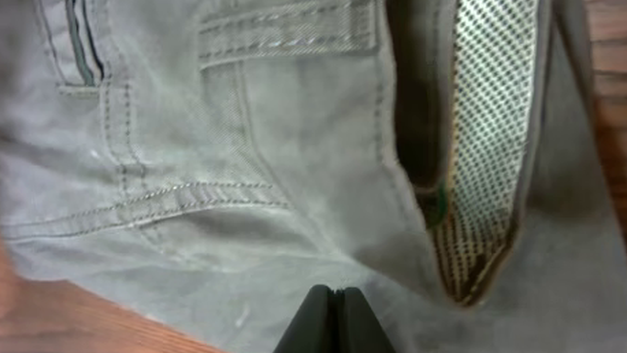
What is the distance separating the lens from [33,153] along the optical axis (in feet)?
0.554

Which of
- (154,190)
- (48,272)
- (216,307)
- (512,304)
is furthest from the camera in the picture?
(48,272)

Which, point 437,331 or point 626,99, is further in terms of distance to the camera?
point 437,331

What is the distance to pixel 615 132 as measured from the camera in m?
0.103

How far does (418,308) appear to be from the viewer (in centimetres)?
12.8

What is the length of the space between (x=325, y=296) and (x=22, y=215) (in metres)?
0.152

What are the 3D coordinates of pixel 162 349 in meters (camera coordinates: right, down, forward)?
(-0.081, 0.093, 0.248)

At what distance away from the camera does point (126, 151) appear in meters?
0.145

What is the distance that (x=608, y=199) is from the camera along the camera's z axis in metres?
0.104

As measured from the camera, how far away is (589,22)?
0.321ft

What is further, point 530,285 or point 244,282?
point 244,282

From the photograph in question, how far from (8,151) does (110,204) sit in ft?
0.177

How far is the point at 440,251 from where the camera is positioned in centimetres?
11.5

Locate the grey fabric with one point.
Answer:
(241, 108)

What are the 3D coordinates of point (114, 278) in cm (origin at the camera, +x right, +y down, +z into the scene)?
(-8.3, 4.2, 19.1)

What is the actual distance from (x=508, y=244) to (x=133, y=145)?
0.114 metres

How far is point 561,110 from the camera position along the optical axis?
9.9cm

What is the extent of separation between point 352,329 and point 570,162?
0.068m
